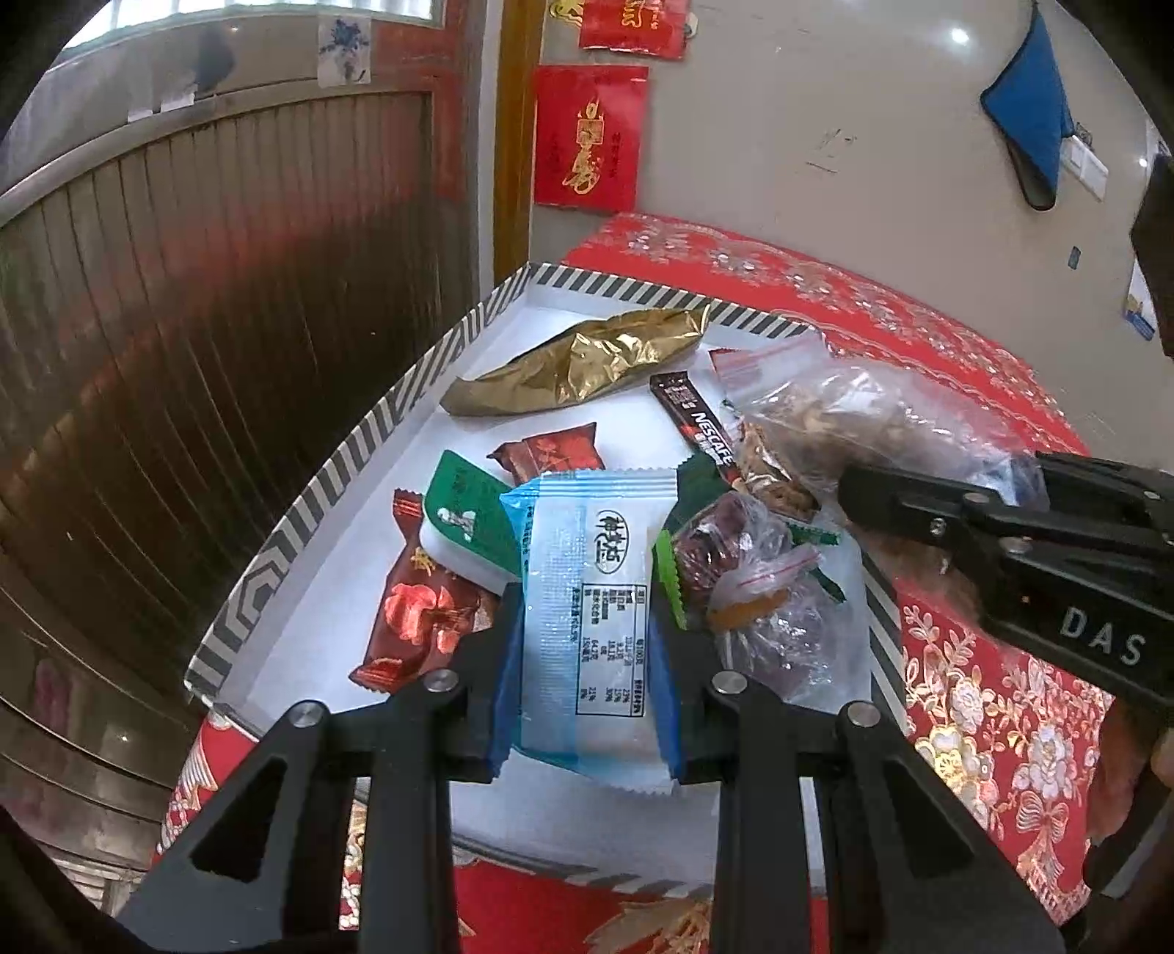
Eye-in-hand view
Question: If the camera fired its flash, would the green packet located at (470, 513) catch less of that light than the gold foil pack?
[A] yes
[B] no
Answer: B

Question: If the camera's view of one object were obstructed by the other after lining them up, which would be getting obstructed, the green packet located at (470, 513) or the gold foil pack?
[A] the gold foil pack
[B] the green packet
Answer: A

